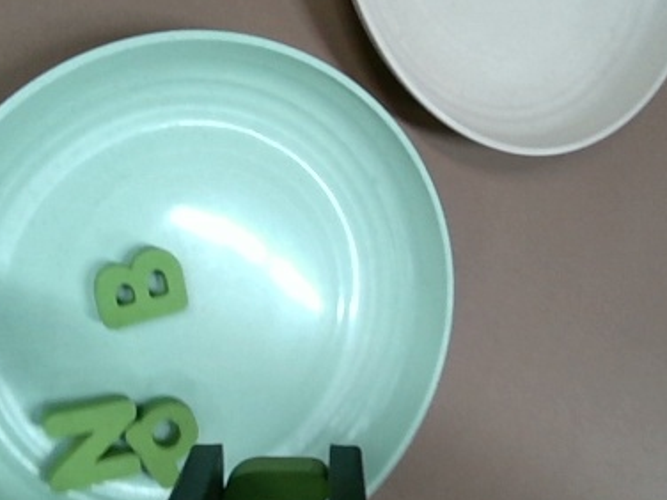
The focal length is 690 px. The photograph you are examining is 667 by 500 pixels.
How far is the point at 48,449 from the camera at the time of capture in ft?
0.792

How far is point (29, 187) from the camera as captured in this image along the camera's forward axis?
22.4 cm

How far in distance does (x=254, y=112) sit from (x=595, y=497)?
0.289 metres

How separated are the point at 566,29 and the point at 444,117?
0.093 m

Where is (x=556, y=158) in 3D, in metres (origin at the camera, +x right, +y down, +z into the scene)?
(0.108, -0.044, 0.336)

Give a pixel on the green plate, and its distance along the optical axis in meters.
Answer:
(259,203), 0.266 meters

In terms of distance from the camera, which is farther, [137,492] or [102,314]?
[137,492]

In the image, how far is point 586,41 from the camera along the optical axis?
327 millimetres

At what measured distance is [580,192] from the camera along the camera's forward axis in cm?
34.6

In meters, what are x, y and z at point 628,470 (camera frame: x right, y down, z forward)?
(0.169, 0.126, 0.395)

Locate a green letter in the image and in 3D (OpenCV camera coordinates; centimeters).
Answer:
(275, 479), at (-1.2, 4.8, 14.4)

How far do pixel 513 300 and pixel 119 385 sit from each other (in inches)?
7.42

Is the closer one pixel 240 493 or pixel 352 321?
pixel 240 493

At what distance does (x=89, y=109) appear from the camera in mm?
224

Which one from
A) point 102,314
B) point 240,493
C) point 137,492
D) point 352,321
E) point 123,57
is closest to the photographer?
point 240,493

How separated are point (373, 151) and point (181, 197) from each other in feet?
0.249

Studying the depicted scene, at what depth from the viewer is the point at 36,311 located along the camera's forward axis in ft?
0.771

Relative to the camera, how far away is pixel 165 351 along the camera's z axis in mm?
258

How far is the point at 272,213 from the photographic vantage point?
0.269 meters
